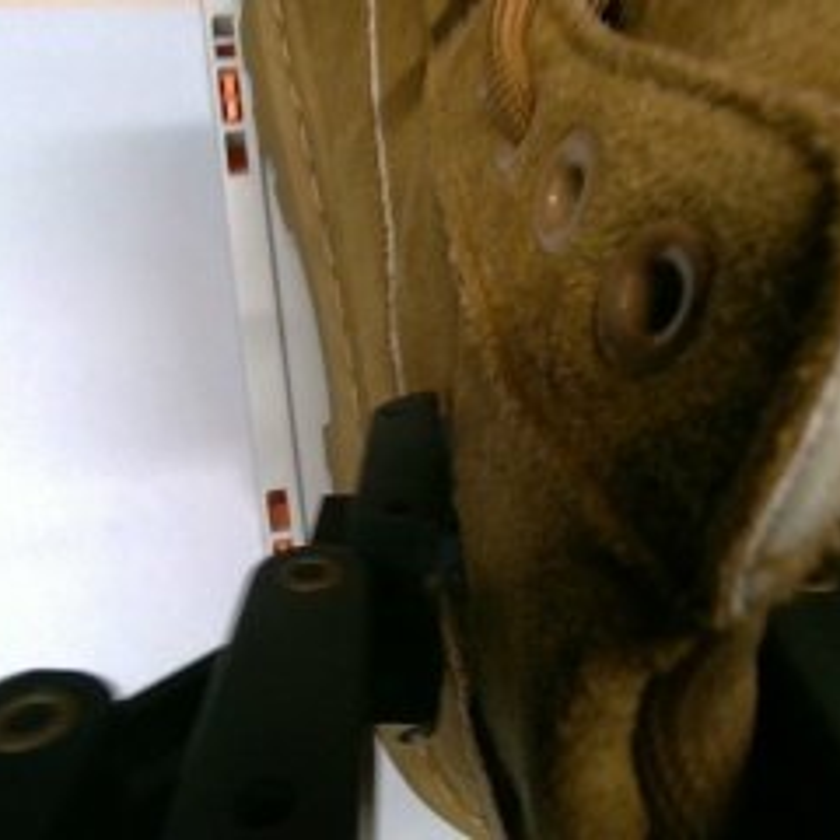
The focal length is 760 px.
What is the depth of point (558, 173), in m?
0.069
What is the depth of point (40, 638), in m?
0.325
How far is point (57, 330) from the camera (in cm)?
32.4
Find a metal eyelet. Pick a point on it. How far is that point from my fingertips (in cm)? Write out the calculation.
Where the fingertips would meet: at (513, 463), depth ≈ 11.2 cm
Metal eyelet: at (659, 281), depth ≈ 5.9 cm
Forward = object depth − fingertip depth = 5.9 − 11.2 = -5.3 cm
Right of the fingertips ≈ 0.6 cm
Down from the fingertips ≈ -1.7 cm
Distance = √(forward² + right² + down²) = √((-5.3)² + 0.6² + (-1.7)²) = 5.6 cm
